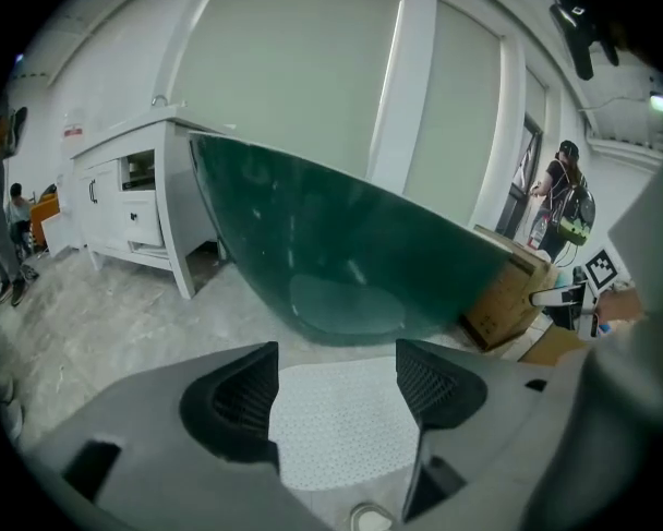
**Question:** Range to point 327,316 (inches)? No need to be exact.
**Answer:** 18 in.

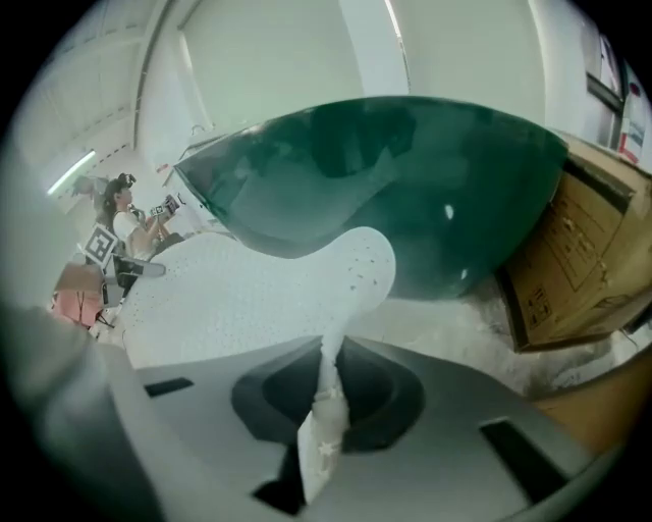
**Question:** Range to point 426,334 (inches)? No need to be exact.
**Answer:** 16 in.

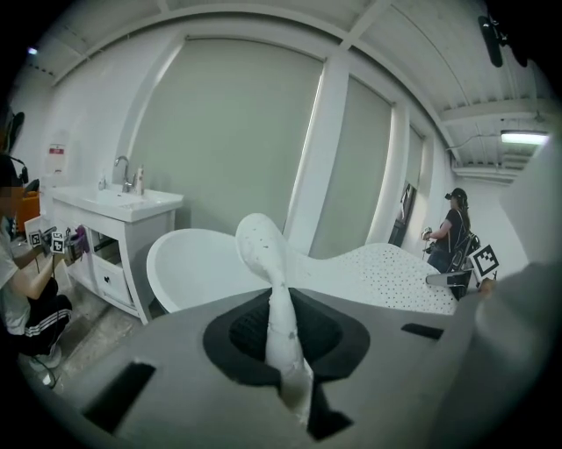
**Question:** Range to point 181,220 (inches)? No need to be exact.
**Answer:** 37 in.

